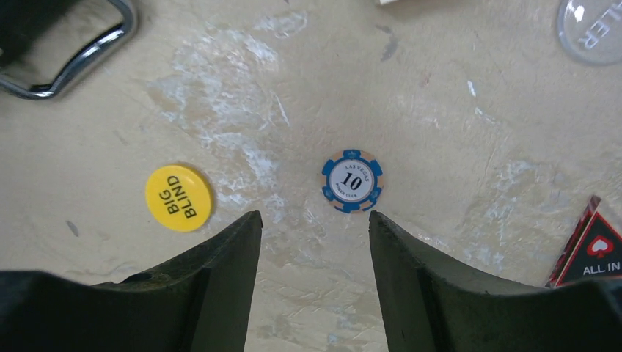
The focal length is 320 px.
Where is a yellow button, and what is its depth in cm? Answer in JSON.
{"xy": [177, 191], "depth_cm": 22.4}
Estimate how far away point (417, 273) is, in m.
0.079
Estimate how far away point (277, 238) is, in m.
0.228
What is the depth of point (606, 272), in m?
0.200
